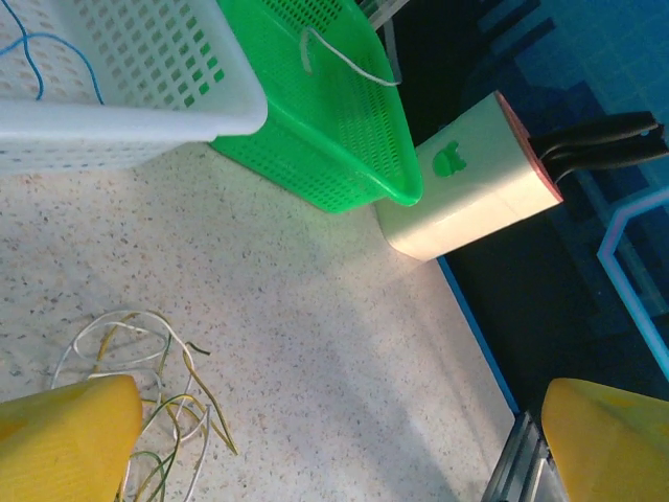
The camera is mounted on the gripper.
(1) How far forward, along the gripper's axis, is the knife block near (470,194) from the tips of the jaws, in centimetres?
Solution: 39.0 cm
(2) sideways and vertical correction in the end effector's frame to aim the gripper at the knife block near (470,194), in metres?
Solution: 0.151 m right, 0.085 m down
